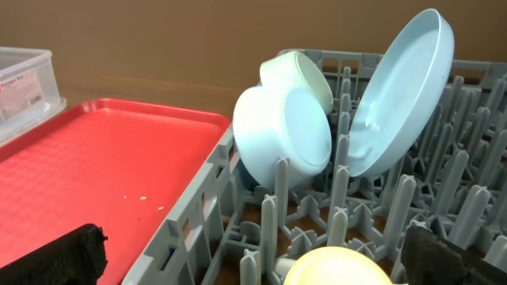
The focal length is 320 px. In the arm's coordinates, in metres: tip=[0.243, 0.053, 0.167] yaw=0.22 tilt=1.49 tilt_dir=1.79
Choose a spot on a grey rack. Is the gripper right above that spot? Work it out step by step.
Grey rack: at (490, 169)
Going straight down, the gripper lands: below the picture
Gap right in the picture ~ 0.257 m
Gap up in the picture ~ 0.208 m
Picture right, in the arm's axes = (cos(yaw), sin(yaw)) = (cos(0.22), sin(0.22)) = (0.976, 0.218)
Picture up, in the arm's axes = (-sin(yaw), cos(yaw)) = (-0.218, 0.976)
Move = gap right * picture right + gap up * picture up = 0.257 * (0.976, 0.218) + 0.208 * (-0.218, 0.976) = (0.205, 0.259) m
New position = tip + move = (0.243, 0.053) + (0.205, 0.259) = (0.448, 0.312) m
Length of the move = sqrt(0.205**2 + 0.259**2) = 0.330 m
Lined up (within 0.02 m)? 0.330 >= 0.02, so no
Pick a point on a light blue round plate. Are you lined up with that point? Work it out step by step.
Light blue round plate: at (399, 100)
Going straight down, the gripper lands: below the picture
Gap right in the picture ~ 0.170 m
Gap up in the picture ~ 0.269 m
Picture right, in the arm's axes = (cos(yaw), sin(yaw)) = (cos(0.22), sin(0.22)) = (0.976, 0.218)
Picture up, in the arm's axes = (-sin(yaw), cos(yaw)) = (-0.218, 0.976)
Move = gap right * picture right + gap up * picture up = 0.170 * (0.976, 0.218) + 0.269 * (-0.218, 0.976) = (0.107, 0.300) m
New position = tip + move = (0.243, 0.053) + (0.107, 0.300) = (0.350, 0.353) m
Length of the move = sqrt(0.107**2 + 0.300**2) = 0.319 m
Lined up (within 0.02 m)? 0.319 >= 0.02, so no
